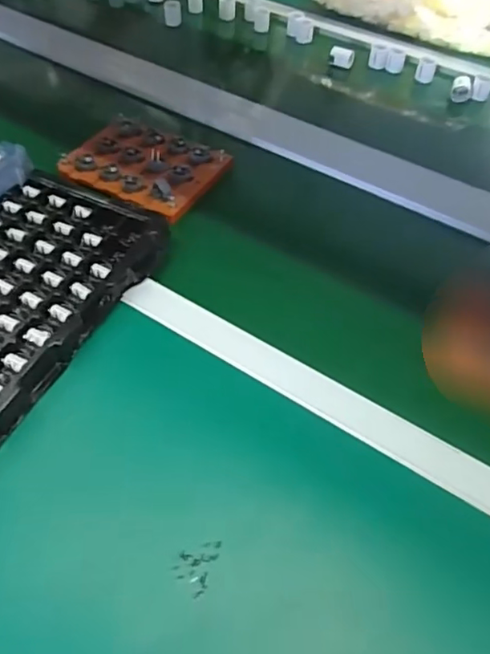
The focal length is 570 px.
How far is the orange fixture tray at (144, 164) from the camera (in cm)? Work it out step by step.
Opposite edges: (57, 169), (231, 157)
Physical span ≈ 23.0 cm
Span in pixels = √((231 - 57)² + (169 - 157)²) = 174 px
Depth = focal length × physical span / span in pixels = 570 × 23.0 / 174 = 75.3 cm
